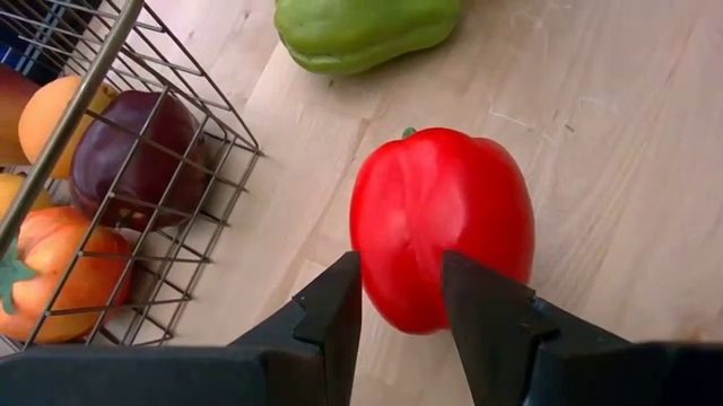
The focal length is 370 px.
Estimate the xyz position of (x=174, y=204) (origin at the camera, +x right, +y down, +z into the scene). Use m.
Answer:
(-0.112, -0.001, 0.214)

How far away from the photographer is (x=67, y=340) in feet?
0.72

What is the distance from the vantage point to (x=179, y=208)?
0.718 ft

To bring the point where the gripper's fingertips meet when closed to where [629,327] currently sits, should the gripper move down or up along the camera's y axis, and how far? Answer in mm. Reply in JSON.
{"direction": "down", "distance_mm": 35}

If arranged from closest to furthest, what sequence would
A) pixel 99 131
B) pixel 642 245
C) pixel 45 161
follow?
1. pixel 45 161
2. pixel 642 245
3. pixel 99 131

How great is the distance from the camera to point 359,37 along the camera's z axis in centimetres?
19.4

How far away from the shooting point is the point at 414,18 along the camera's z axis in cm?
19.6

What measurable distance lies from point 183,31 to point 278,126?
0.438 feet

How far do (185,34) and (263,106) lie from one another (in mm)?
108

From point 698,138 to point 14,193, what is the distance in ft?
1.32

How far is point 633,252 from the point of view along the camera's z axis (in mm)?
169

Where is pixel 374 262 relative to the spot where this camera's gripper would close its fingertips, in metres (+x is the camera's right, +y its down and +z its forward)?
(-0.006, 0.001, 0.026)

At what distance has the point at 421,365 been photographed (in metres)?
0.18

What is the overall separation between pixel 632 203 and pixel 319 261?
16.3 cm

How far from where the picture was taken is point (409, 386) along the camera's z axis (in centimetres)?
18.4

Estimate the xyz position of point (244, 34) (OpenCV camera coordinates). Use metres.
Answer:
(-0.089, -0.129, 0.271)

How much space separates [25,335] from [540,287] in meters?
0.28

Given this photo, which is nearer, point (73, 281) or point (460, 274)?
point (460, 274)

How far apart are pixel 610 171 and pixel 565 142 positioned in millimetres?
26

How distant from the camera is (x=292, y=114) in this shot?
242 mm

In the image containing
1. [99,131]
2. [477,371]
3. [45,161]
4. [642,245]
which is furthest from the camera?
[99,131]

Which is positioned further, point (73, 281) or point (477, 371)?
point (73, 281)

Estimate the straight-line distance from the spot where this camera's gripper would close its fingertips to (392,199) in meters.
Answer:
0.04

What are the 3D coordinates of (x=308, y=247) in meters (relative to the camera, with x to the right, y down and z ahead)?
(-0.033, 0.024, 0.217)

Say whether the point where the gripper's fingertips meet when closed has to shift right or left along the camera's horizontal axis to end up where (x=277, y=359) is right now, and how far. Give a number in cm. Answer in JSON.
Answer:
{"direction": "left", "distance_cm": 2.0}

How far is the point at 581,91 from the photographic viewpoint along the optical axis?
192 millimetres

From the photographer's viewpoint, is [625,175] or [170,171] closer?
[625,175]
